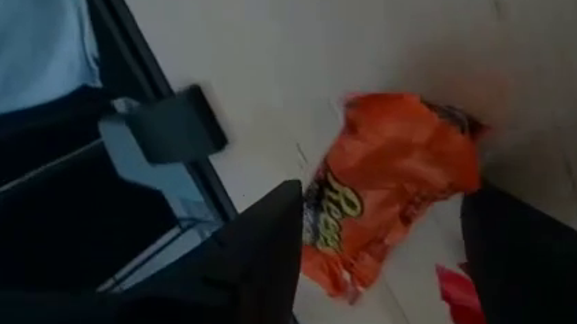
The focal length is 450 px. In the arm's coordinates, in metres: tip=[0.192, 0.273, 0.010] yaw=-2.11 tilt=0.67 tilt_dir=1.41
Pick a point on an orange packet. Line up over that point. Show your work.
Orange packet: at (390, 186)
Where the gripper would land: (402, 170)
Gap right in the picture: about 0.007 m (measured parallel to the ground, though from here the point appears left of the landing spot)
Gap up in the picture: about 0.011 m (measured parallel to the ground, though from here the point appears below the landing spot)
Picture right, in the arm's axes = (cos(yaw), sin(yaw)) = (cos(-2.11), sin(-2.11)) = (-0.513, -0.858)
Picture up, in the arm's axes = (-sin(yaw), cos(yaw)) = (0.858, -0.513)
Move = gap right * picture right + gap up * picture up = 0.007 * (-0.513, -0.858) + 0.011 * (0.858, -0.513) = (0.006, -0.012) m
Goal = tip + move = (0.192, 0.273) + (0.006, -0.012) = (0.198, 0.261) m
Length of the move = sqrt(0.006^2 + (-0.012)^2) = 0.013 m
Lined up to begin with (within 0.02 m)? 0.013 < 0.02, so yes
